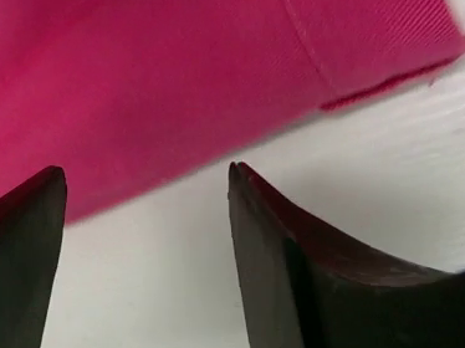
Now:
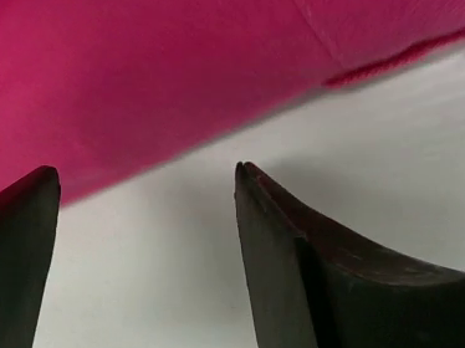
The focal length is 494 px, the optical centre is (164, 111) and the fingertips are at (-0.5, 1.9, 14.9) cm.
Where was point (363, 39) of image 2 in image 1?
[352, 72]
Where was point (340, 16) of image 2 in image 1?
[335, 54]
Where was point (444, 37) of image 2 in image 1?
[411, 73]
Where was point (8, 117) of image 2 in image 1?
[38, 139]
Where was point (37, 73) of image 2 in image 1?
[69, 101]
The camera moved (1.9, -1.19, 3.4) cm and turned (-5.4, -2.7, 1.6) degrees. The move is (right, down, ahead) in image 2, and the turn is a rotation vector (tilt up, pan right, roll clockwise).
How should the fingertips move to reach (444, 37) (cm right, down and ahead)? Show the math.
In image 1: (411, 73)
Lens distortion: small
With the camera's turn undone = (411, 73) rotated by (5.4, 2.7, -1.6) degrees = (442, 17)
Parallax in y = 17 - 37 = -20 px
Pixels from centre = 17 - 111 = -94 px
Depth = (focal length × move down - pixels from centre × move ahead) / parallax = (494 × (-1.19) - (-94) × 3.4) / (-20) = (-587.86 - (-319.6)) / (-20) = -268.26 / (-20) = 13.4 cm
Right of the camera = (x - centre x) × depth / focal length = (444 - 164) × 13.4 / 494 = 7.6 cm
Down from the camera = (y - centre y) × depth / focal length = (37 - 111) × 13.4 / 494 = -2.0 cm
From the fingertips = (right, down, depth) - fingertips = (7.6, -2.0, 13.4) - (-0.5, 1.9, 14.9) = (8.1, -3.9, -1.5) cm
Between the fingers? no
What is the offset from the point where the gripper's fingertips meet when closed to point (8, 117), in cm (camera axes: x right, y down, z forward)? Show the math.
In image 1: (38, 139)
Lens distortion: small
With the camera's turn undone = (38, 139) rotated by (5.4, 2.7, -1.6) degrees = (63, 95)
Parallax in x = 63 - 8 = 55 px
Pixels from centre = 63 - 164 = -101 px
Depth = (focal length × move right - pixels from centre × move ahead) / parallax = (494 × 1.9 - (-101) × 3.4) / 55 = (938.6 - (-343.4)) / 55 = 1282 / 55 = 23.3 cm
Right of the camera = (x - centre x) × depth / focal length = (8 - 164) × 23.3 / 494 = -7.4 cm
Down from the camera = (y - centre y) × depth / focal length = (117 - 111) × 23.3 / 494 = 0.3 cm
From the fingertips = (right, down, depth) - fingertips = (-7.4, 0.3, 23.3) - (-0.5, 1.9, 14.9) = (-6.9, -1.6, 8.4) cm
Between the fingers? no
